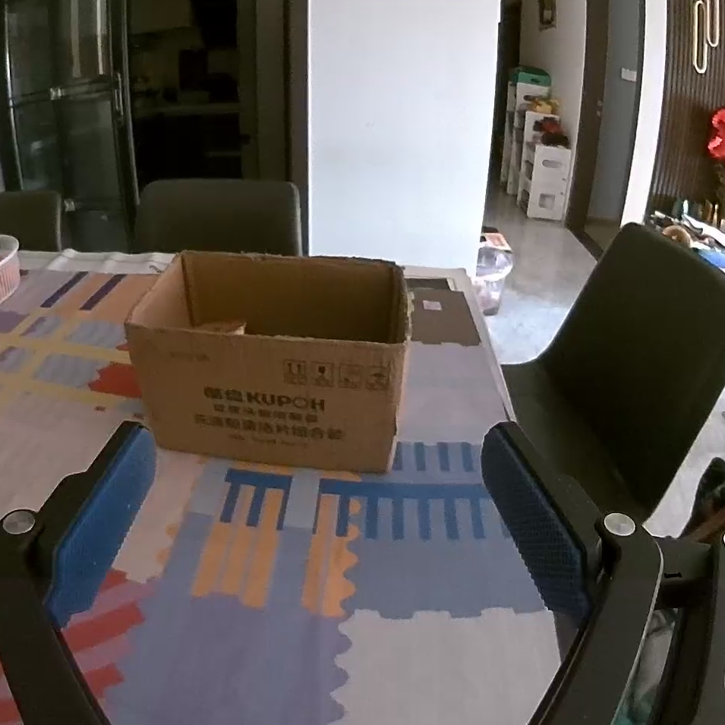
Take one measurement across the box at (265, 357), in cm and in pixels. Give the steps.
Actual size: about 20.2 cm
Edges: (261, 461), (270, 257)
Apparent size = sqrt((270 - 261)^2 + (461 - 257)^2) = 204 px
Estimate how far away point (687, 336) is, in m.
0.539
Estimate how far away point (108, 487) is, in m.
0.088
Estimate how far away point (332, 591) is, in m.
0.300
